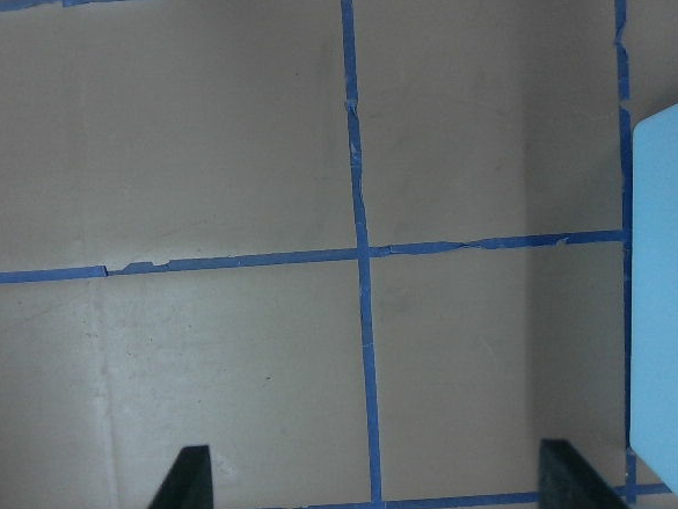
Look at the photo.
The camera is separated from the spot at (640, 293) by 47 centimeters.
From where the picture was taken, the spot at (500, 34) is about 46 centimeters away.
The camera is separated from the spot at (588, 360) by 49 centimeters.
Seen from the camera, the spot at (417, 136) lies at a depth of 47 centimeters.
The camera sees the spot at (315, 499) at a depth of 50 centimeters.
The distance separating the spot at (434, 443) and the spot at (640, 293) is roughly 23 centimeters.
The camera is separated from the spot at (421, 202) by 48 centimeters.
